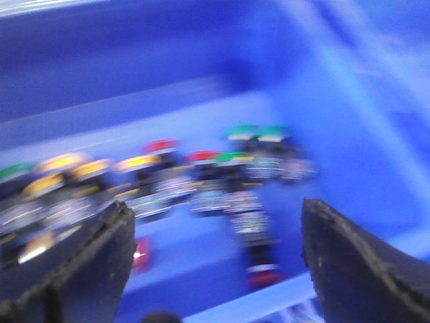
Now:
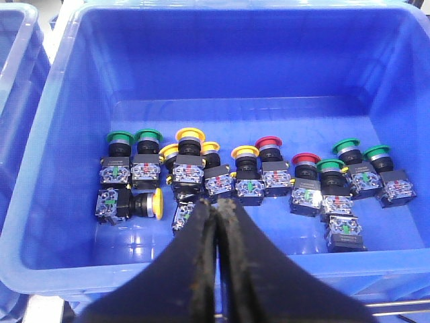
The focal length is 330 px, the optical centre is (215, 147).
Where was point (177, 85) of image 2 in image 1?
[43, 97]
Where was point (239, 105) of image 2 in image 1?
[127, 104]
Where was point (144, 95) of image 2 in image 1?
[5, 115]
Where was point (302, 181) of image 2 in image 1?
[205, 183]
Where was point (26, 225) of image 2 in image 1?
out of view
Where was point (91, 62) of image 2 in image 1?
out of view
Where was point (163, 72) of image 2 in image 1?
[18, 87]
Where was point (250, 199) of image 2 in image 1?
[153, 217]
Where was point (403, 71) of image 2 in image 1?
[286, 44]
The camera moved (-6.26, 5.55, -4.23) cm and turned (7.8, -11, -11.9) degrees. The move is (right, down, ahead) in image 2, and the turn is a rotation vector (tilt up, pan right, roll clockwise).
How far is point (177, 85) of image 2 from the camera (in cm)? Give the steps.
Match in image 1: (43, 97)
Lens distortion: small
Without the rotation = (43, 97) rotated by (-7.8, 11, 11.9) degrees = (127, 119)
Disparity in x = 127 - 177 = -50 px
Pixels from centre = 127 - 215 = -88 px
Depth = (focal length · move right - pixels from centre · move ahead) / disparity = (330 · (-6.26) - (-88) · (-4.23)) / (-50) = (-2065.8 - 372.24) / (-50) = -2438.04 / (-50) = 48.8 cm
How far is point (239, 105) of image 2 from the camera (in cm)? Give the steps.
Match in image 1: (127, 104)
Lens distortion: small
Without the rotation = (127, 104) rotated by (-7.8, 11, 11.9) degrees = (198, 140)
Disparity in x = 198 - 239 = -41 px
Pixels from centre = 198 - 215 = -17 px
Depth = (focal length · move right - pixels from centre · move ahead) / disparity = (330 · (-6.26) - (-17) · (-4.23)) / (-41) = (-2065.8 - 71.91) / (-41) = -2137.71 / (-41) = 52.1 cm
